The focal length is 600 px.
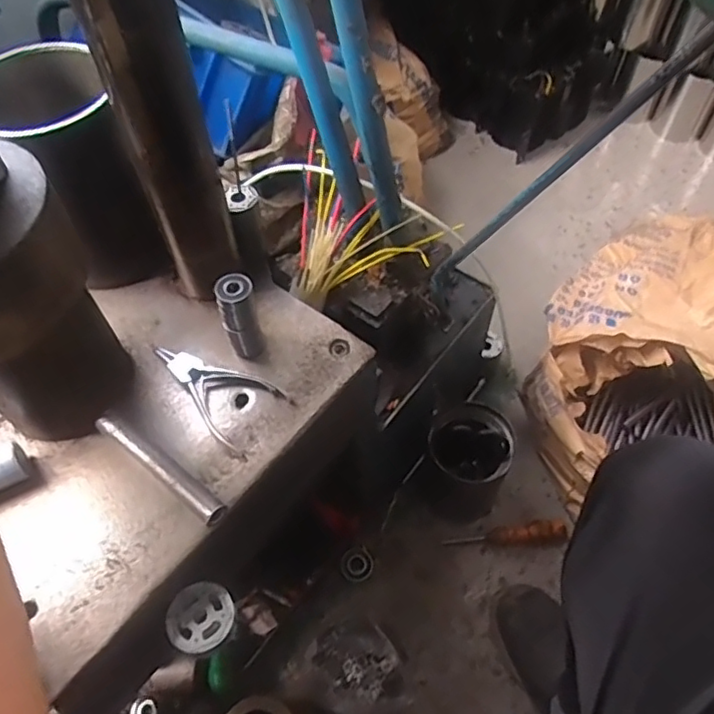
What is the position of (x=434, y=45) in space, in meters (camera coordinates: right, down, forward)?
(0.178, -0.717, 1.375)

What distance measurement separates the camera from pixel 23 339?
377 mm

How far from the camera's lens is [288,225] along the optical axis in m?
0.786

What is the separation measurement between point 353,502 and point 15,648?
25.13 inches

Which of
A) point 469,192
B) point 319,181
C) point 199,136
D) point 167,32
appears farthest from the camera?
point 469,192

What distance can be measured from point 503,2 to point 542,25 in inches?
6.29

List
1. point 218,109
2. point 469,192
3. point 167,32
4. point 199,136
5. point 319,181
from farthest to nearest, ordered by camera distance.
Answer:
point 469,192
point 218,109
point 319,181
point 199,136
point 167,32

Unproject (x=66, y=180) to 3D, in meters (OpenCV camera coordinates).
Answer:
(-0.270, -0.164, 0.556)

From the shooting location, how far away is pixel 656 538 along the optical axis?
41.6cm

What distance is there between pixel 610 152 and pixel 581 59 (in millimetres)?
219

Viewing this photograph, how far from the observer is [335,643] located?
817 mm

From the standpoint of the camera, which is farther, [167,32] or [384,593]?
[384,593]

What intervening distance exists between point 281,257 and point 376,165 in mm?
224

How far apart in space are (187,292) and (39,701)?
0.434 metres

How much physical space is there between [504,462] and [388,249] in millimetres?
336

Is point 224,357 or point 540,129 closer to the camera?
point 224,357

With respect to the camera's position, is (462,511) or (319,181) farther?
(462,511)

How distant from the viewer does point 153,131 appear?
44.2 cm

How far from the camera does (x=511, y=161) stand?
1369 mm

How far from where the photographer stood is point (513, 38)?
1289 millimetres

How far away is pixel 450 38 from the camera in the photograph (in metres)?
1.337

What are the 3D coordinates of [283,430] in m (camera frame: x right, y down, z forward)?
(-0.064, 0.064, 0.521)

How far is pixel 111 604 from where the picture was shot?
0.443 metres
